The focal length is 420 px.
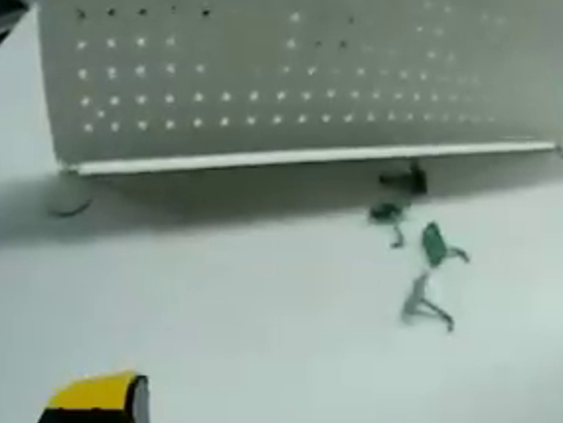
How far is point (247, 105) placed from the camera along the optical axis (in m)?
0.379

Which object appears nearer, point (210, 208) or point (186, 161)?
point (210, 208)

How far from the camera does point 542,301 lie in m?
0.326

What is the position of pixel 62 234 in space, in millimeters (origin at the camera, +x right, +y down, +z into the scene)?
(-189, 22, 323)

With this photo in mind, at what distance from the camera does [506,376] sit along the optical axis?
0.269m

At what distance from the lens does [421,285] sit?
0.329 meters

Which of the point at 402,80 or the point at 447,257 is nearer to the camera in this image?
the point at 447,257

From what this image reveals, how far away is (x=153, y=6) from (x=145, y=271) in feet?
0.658

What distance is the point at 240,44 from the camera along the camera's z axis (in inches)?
13.17

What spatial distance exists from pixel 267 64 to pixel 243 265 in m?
0.172

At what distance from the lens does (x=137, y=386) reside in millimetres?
104

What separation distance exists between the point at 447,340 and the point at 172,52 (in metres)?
0.316

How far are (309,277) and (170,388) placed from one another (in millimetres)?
139

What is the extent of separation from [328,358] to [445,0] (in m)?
0.335

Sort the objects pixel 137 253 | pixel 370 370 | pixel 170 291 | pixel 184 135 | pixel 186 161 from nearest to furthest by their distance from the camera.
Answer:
pixel 370 370 → pixel 170 291 → pixel 137 253 → pixel 184 135 → pixel 186 161

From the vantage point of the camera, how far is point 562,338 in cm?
29.3

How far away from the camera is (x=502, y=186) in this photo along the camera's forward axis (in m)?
0.456

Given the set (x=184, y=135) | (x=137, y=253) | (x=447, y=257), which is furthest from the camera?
(x=184, y=135)

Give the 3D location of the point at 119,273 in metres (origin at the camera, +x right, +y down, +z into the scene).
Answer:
(-0.126, 0.048, 0.305)

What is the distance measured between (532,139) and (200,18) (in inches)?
19.38

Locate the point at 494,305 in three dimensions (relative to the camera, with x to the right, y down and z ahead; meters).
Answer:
(0.178, 0.084, 0.319)

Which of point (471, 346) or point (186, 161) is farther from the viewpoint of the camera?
point (186, 161)

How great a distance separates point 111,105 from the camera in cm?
33.9
